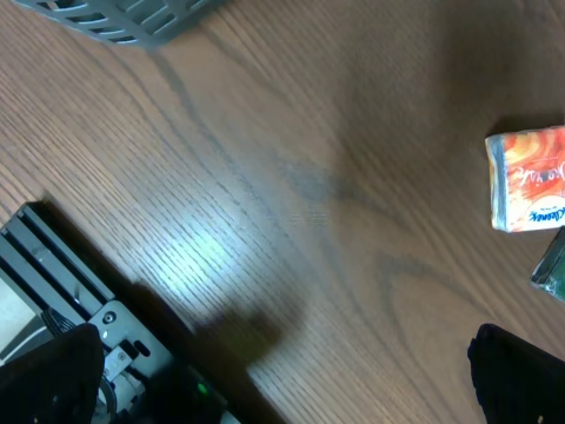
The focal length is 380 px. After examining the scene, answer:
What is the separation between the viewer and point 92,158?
0.318m

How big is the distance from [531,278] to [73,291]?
0.370 m

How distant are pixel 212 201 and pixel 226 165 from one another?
0.105 feet

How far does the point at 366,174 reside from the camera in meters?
0.308

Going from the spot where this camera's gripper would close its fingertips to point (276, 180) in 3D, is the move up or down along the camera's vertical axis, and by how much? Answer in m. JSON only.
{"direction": "up", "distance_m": 0.059}

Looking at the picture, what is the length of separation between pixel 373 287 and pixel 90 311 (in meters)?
0.230

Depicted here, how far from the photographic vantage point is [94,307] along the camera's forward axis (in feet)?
0.996

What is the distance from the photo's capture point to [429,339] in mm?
315

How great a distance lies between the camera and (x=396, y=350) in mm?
317

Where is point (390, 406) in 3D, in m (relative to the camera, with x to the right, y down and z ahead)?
(0.091, 0.164, 0.320)

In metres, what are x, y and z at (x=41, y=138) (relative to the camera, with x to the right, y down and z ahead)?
(-0.202, -0.062, 0.318)

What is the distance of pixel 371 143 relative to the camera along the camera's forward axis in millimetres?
307

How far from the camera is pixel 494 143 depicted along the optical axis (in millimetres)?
284

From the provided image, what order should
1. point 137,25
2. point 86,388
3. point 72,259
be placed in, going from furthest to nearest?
point 72,259
point 137,25
point 86,388

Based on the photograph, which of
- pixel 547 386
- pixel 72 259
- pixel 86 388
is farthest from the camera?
pixel 72 259

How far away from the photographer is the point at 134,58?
1.018 ft

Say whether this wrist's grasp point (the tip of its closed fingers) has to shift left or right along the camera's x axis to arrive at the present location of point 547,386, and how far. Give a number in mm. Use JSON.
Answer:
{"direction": "right", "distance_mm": 49}

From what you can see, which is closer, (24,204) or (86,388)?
(86,388)

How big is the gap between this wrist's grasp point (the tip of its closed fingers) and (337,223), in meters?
0.223

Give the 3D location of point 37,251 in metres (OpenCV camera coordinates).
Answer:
(-0.198, 0.032, 0.305)

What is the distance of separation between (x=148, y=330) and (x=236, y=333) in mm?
71

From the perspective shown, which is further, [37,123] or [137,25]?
[37,123]

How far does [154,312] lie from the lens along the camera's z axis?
0.324m

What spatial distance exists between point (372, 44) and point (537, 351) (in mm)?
278

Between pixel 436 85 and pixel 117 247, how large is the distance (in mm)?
293

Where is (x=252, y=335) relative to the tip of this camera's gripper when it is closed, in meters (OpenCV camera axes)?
(-0.024, 0.069, 0.226)
